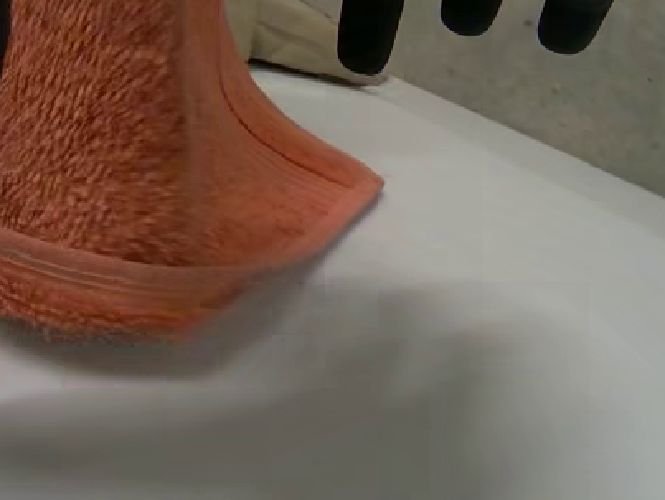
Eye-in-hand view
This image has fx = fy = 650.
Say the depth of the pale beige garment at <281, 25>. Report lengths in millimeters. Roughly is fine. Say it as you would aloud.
Five hundred seven millimetres.

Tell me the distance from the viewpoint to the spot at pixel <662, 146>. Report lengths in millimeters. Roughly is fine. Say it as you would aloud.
Five hundred ninety-eight millimetres.

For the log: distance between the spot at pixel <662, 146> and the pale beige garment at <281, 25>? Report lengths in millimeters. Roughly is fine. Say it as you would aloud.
Three hundred fifty millimetres.

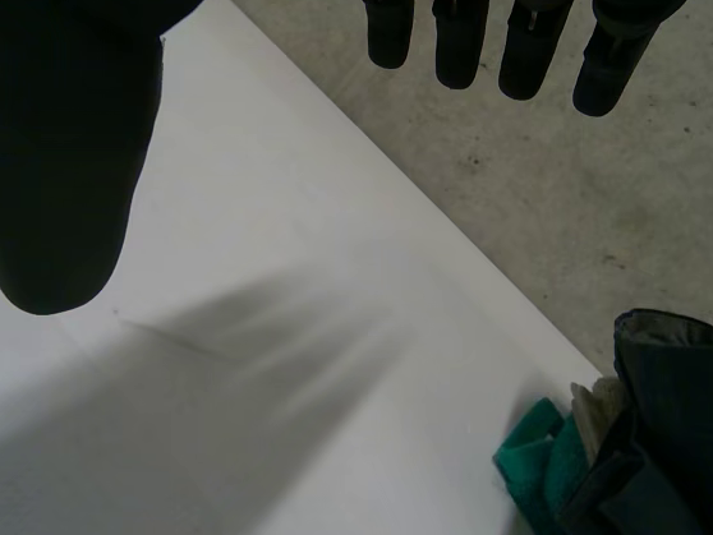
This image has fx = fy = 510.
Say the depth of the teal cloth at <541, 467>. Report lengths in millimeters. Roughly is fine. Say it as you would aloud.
Three hundred six millimetres.

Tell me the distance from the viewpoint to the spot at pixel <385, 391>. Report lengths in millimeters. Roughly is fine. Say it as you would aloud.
Two hundred ninety-six millimetres.

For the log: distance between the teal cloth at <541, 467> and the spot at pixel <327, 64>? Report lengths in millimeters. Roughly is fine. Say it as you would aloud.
Five hundred eighty-eight millimetres.

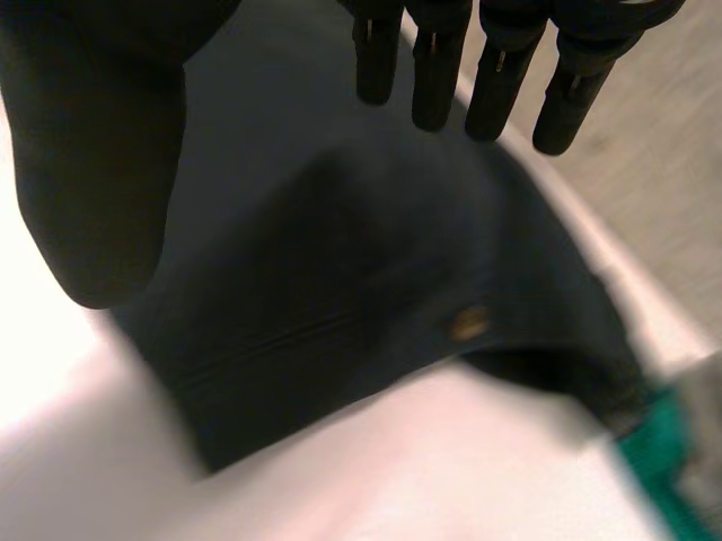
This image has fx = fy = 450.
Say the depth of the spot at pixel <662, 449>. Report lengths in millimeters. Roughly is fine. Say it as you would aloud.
Three hundred fifteen millimetres.

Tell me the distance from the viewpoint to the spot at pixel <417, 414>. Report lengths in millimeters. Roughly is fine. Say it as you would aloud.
Two hundred sixty-three millimetres.

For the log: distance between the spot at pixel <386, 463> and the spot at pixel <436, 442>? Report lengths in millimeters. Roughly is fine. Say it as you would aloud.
Thirty-nine millimetres.

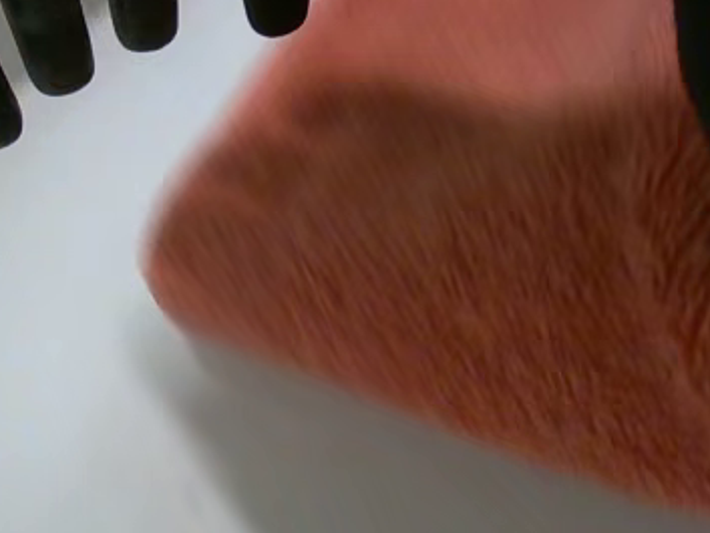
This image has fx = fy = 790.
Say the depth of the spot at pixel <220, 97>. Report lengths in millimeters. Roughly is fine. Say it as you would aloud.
Three hundred sixty-two millimetres.

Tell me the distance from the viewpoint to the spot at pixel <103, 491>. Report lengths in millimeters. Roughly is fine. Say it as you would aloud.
Two hundred fifteen millimetres.

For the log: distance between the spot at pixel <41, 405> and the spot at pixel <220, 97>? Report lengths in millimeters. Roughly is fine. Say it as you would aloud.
One hundred sixty-seven millimetres.

